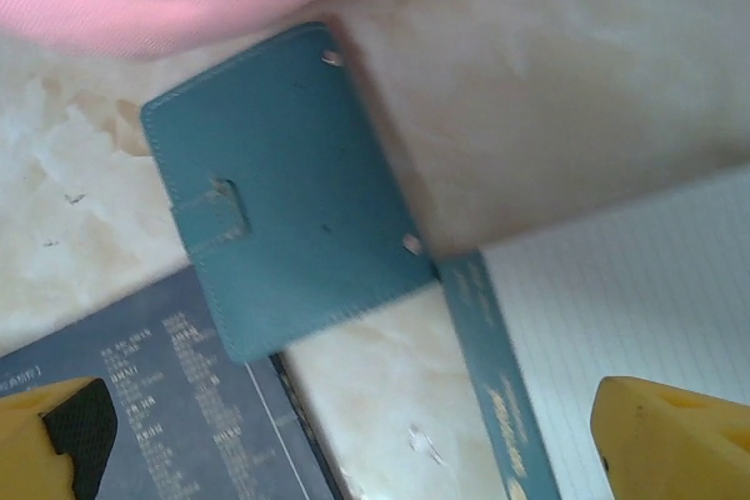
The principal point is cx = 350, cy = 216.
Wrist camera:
[request] Estimate the position of the dark blue printed booklet with respect to the gripper's fingertips: three numbers x, y, z in mm, camera axes x right, y forward, z up.
[reply] (-81, 92, -44)
[request] vector from the fingertips to the teal printed strip, camera axes (x right, y forward, z up), in mm?
[reply] (46, 74, -23)
[request] Compute the offset of the teal wallet from the fingertips (where they meet when closed) in the camera frame, x right, y forward, z up, in mm.
[reply] (-23, 81, 46)
